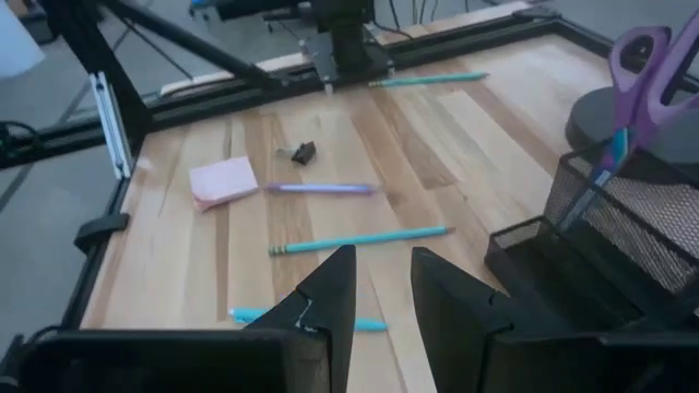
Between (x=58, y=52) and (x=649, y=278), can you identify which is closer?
(x=649, y=278)

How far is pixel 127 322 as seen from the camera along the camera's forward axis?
323mm

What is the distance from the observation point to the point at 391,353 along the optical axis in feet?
0.890

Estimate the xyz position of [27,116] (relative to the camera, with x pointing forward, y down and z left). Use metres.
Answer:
(2.631, -0.621, 2.425)

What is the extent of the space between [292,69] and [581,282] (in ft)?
1.760

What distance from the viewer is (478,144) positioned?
1.421ft

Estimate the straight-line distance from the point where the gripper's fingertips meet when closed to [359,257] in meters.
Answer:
0.233

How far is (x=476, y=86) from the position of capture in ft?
1.735

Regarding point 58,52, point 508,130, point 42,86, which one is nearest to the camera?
point 508,130

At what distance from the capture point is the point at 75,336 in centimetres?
3.5

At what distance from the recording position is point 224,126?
550mm

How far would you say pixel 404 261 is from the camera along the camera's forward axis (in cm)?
32.9

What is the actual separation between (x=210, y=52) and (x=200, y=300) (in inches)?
14.37

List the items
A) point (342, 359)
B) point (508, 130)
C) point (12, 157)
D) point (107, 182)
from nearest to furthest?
point (342, 359), point (508, 130), point (107, 182), point (12, 157)

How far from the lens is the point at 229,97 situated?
581 mm

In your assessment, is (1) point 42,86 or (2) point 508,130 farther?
(1) point 42,86

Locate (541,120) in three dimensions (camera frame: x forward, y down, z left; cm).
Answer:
(44.9, -10.0, -24.4)

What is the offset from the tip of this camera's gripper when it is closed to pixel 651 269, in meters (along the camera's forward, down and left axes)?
(0.109, 0.025, -0.178)

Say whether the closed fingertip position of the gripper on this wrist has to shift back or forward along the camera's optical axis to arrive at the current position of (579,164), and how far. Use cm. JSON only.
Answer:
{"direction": "forward", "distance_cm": 14.4}

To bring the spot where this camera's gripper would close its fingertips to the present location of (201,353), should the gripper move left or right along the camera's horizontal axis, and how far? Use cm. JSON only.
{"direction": "left", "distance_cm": 2.5}

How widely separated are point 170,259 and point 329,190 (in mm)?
184

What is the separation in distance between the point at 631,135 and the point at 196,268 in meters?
0.383

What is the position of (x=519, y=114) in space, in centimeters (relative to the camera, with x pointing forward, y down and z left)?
(46.5, -11.2, -22.3)

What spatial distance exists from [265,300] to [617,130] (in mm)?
306

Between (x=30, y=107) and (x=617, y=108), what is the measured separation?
3.731m

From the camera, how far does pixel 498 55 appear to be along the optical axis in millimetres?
588

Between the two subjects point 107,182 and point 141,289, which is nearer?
point 141,289
